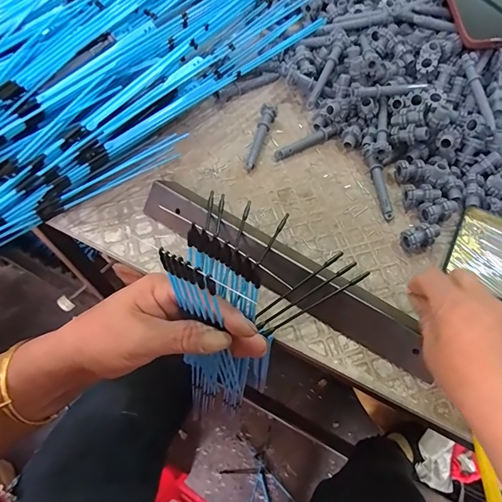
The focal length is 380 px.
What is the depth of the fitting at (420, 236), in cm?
37.6
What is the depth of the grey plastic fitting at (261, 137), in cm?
43.5
